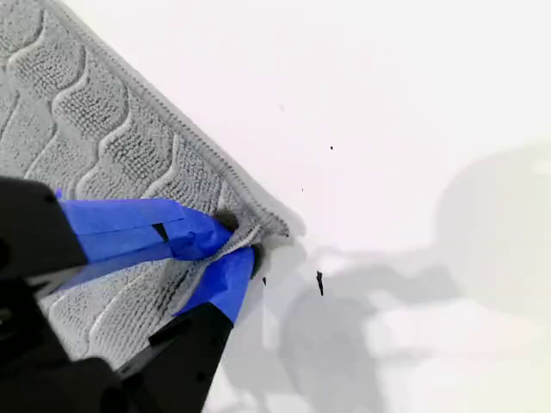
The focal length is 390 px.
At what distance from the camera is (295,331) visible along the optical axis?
151 mm

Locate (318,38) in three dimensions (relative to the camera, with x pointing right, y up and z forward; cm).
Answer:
(1.4, 6.0, 14.0)

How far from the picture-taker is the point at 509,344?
0.126 m

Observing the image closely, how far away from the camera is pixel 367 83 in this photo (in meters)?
0.135

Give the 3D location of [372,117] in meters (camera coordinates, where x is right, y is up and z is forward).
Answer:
(0.033, 0.031, 0.136)

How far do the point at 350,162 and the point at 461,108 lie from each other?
0.039 metres

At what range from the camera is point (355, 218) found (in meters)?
0.140

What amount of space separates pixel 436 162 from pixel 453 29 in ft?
0.138

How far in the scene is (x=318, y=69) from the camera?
0.141m

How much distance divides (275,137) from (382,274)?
64 mm

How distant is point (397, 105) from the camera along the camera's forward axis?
0.132 meters

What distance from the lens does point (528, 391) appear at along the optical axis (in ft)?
0.412

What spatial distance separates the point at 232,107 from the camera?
6.04 inches

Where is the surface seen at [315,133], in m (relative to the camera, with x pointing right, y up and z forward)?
(0.014, 0.027, 0.143)

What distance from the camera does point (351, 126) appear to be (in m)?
0.138

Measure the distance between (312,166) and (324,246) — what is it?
30 mm

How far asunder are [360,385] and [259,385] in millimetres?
42

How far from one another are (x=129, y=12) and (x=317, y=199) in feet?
0.376
